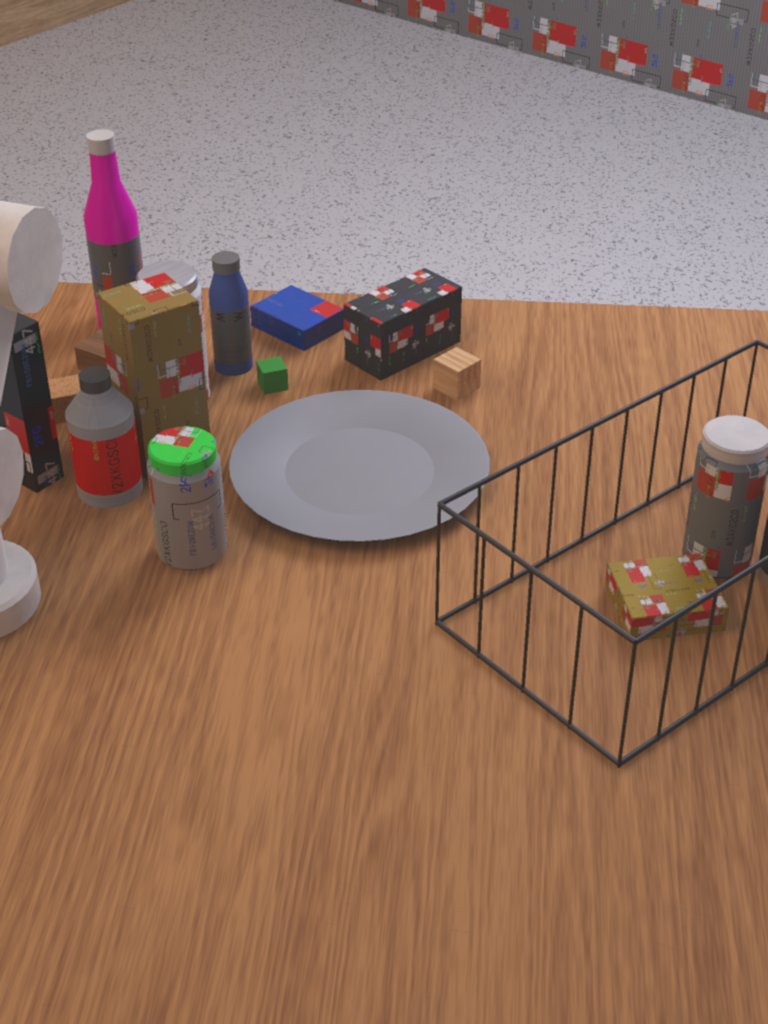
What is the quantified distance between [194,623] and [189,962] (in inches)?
14.08

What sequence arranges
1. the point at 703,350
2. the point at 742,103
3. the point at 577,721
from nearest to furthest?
1. the point at 577,721
2. the point at 703,350
3. the point at 742,103

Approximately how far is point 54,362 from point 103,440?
0.30 meters

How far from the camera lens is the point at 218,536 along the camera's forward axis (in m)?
1.37

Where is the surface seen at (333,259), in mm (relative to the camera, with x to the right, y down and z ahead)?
(-113, -563, 3308)

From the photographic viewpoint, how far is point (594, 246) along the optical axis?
3.35 meters

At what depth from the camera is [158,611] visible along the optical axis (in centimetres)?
133.5

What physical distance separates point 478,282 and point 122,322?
1910 millimetres

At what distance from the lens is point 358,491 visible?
1.47 meters

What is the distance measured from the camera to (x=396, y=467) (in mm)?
1503

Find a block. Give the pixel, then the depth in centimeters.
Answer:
(456, 373), 158.8 centimeters

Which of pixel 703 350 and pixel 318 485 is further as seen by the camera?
pixel 703 350

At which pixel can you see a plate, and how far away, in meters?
[357, 464], 1.507 meters

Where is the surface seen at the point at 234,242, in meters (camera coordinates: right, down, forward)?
(-0.340, -0.613, 3.375)

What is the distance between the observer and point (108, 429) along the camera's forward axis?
1.40 meters

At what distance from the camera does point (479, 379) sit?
1620 mm

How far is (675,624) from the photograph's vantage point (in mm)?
1128

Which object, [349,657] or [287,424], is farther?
[287,424]

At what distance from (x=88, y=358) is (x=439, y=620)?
22.23 inches
